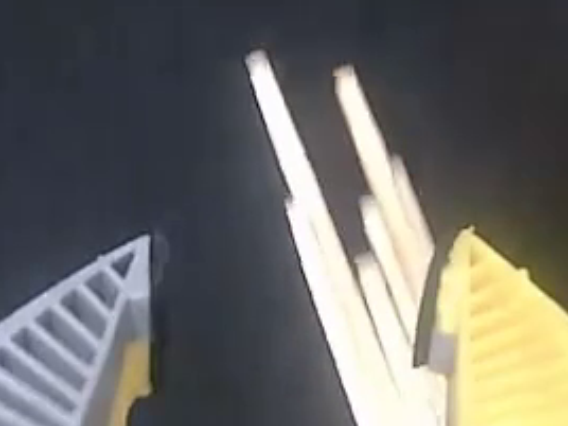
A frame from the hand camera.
(1) distance camera pixel [90, 338]
A rough figure will do. Reply in plain English.
Solution: Approximately 11 centimeters.
(2) How far back from the lens is pixel [295, 111]? A rough figure will do. Reply in plain English.
Solution: About 20 centimeters from the camera.
(3) Am I right that pixel [60, 412] is closer to the camera than pixel [401, 265], or not?
Solution: Yes.
(4) What's the 3D distance pixel [295, 111] to pixel [60, 412]? A rough figure will do. Reply in plain English.
Solution: Roughly 12 centimeters.
(5) Could you estimate how far pixel [321, 185] is from the camera? A rough figure will do. Reply in plain English.
Solution: Pixel [321, 185] sits about 20 centimeters away.
